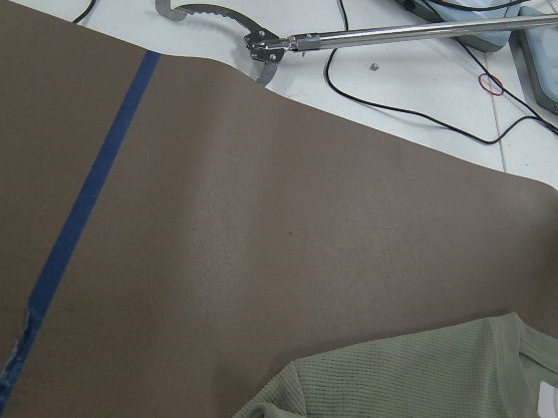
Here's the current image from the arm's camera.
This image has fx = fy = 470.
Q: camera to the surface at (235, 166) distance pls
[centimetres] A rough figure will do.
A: 31 centimetres
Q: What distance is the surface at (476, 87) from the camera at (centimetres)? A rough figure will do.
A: 64 centimetres
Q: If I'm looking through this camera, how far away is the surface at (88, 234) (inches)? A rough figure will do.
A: 10 inches
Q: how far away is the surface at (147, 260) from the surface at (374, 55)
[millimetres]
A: 454 millimetres
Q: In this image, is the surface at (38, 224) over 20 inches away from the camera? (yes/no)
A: no
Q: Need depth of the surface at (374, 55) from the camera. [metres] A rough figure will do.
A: 0.60 metres
